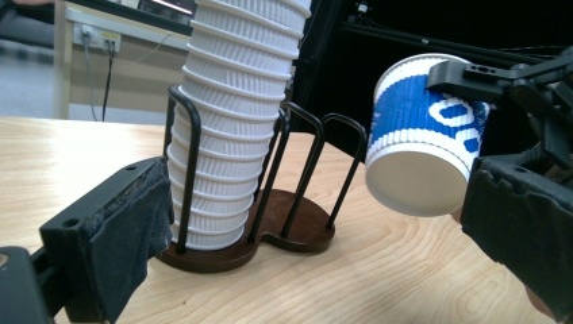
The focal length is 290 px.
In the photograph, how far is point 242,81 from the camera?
0.629 ft

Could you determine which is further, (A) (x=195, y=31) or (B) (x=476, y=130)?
(A) (x=195, y=31)

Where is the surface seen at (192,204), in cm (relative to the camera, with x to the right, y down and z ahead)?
(-7.1, 3.2, 22.2)

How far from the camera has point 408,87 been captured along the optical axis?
18.7 cm

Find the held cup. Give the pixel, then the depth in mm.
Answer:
[422,149], 152 mm

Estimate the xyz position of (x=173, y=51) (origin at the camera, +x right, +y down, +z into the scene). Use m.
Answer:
(-0.565, -0.553, 1.462)

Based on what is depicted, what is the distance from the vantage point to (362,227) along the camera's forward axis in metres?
0.385

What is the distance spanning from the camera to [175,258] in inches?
8.84

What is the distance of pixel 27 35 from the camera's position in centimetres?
273.9

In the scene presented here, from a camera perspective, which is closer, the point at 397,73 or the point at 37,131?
the point at 397,73

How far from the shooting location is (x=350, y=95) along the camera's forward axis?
1513 millimetres

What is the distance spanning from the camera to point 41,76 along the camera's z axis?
249.0 centimetres

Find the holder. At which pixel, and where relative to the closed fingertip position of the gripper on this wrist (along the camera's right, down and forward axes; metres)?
(270, 230), offset (-0.025, 0.060, 0.179)

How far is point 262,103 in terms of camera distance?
0.674 ft

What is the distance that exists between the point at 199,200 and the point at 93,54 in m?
1.389

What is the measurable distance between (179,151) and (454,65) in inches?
7.53

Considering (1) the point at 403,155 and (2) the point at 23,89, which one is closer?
(1) the point at 403,155

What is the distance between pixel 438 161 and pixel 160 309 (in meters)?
0.195

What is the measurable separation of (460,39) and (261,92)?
1271 mm
